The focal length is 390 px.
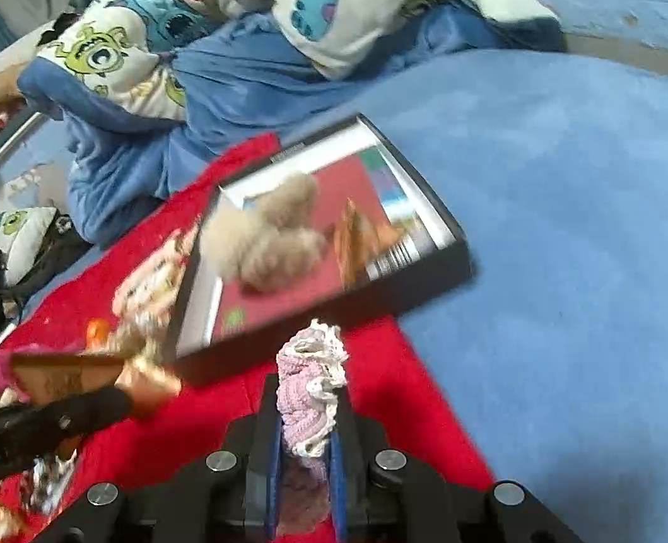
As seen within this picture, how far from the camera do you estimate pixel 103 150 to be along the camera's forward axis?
0.75m

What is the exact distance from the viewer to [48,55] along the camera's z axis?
1.998ft

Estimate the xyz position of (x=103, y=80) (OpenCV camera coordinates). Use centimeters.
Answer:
(-48.3, -41.7, 65.0)

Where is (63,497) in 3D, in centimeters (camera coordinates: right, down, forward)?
(-22.9, 19.4, 23.0)

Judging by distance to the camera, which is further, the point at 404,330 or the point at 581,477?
the point at 404,330

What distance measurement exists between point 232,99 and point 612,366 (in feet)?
2.68

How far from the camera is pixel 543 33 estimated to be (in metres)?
0.53

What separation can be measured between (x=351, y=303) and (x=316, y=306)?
0.02 meters

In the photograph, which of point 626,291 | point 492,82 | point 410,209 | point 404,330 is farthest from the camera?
point 492,82

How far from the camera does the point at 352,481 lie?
0.07 m

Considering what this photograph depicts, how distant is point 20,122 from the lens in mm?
965

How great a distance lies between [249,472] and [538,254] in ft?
0.70

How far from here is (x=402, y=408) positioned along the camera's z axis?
7.05 inches

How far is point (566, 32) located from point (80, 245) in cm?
128.6

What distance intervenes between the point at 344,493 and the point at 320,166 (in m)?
0.42

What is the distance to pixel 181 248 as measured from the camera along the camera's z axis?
49.4 centimetres

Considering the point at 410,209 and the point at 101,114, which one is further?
the point at 101,114

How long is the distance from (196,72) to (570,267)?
0.86 meters

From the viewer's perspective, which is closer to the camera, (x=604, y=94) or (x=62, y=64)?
(x=604, y=94)

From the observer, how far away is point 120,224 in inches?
31.31

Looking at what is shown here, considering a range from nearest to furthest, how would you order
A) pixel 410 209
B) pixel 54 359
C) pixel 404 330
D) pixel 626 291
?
1. pixel 54 359
2. pixel 626 291
3. pixel 404 330
4. pixel 410 209

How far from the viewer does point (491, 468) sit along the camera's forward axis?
144 mm

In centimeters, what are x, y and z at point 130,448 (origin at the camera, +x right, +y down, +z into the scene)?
(-15.7, 13.8, 25.0)
